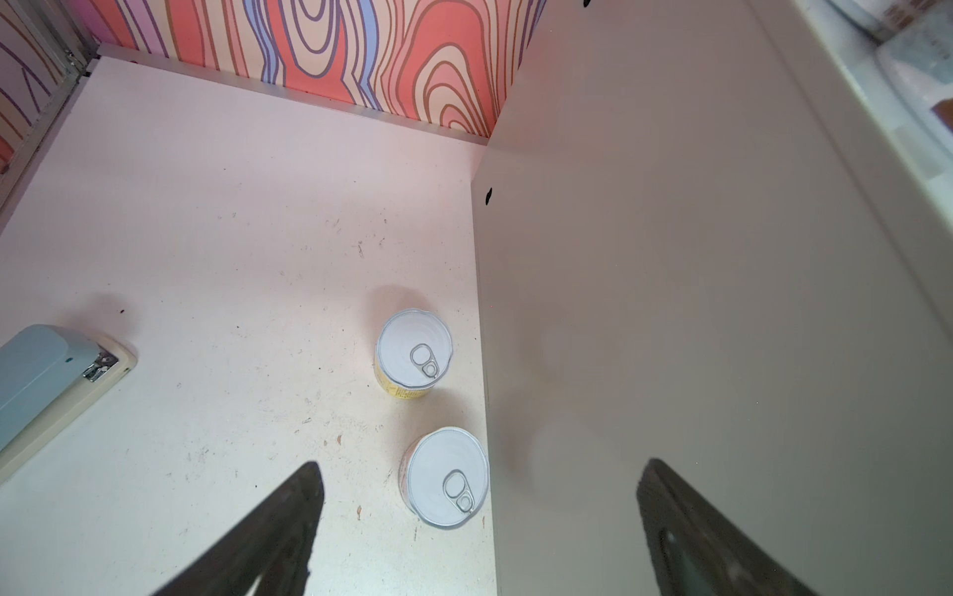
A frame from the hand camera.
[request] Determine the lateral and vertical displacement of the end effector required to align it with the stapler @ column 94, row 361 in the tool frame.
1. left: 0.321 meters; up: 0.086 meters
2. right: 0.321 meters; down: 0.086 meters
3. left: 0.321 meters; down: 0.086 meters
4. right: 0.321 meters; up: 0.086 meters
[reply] 3. left: 0.321 meters; down: 0.086 meters
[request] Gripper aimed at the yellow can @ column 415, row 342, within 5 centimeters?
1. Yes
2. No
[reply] 2. No
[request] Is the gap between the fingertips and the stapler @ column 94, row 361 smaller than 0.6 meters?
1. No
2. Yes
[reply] 2. Yes
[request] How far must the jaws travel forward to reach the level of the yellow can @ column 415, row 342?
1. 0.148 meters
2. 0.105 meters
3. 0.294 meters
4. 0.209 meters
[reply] 4. 0.209 meters
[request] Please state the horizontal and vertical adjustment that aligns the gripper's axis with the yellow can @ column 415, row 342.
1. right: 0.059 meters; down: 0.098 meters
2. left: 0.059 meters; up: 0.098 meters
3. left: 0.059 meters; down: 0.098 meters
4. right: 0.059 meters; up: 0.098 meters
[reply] 3. left: 0.059 meters; down: 0.098 meters
